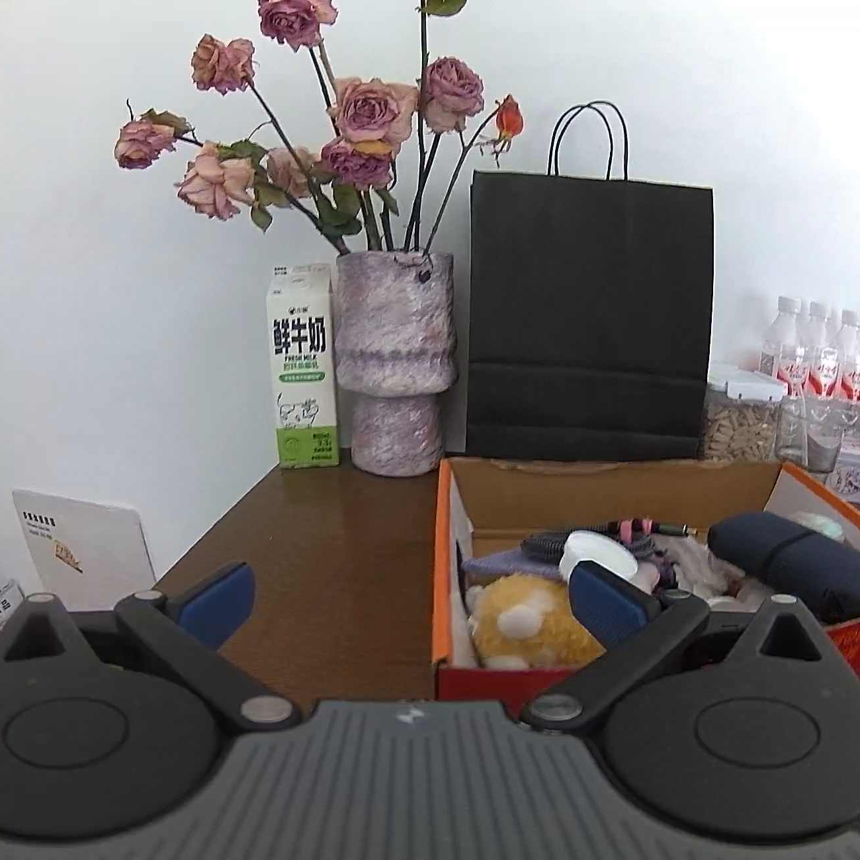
Does the vase at (395, 364) miss out on being the less distant of it and the navy pouch at (801, 566) from the lens?
(a) yes
(b) no
Answer: (a) yes
To bring the yellow plush toy at (523, 626) into the middle of the view after focusing on the brown worktop at (325, 563), should I tell the operator to pan left or right?
(a) left
(b) right
Answer: (b) right
If you edit the photo so the vase at (395, 364) and the navy pouch at (801, 566) trade places, would the navy pouch at (801, 566) then be on the left or right of the vase at (395, 364)?
(a) left
(b) right
Answer: (a) left
To swap the places of the vase at (395, 364) and the navy pouch at (801, 566), which way in the image must the vase at (395, 364) move, right or left?
(a) left
(b) right
Answer: (b) right
If a function returns true when its first argument is nearer the camera, does `check(the brown worktop at (325, 563), the navy pouch at (801, 566))` return true?
(a) no
(b) yes
Answer: (a) no
Viewed upside down, would the vase at (395, 364) look higher in the photo than the brown worktop at (325, 563)?
(a) no
(b) yes
Answer: (a) no
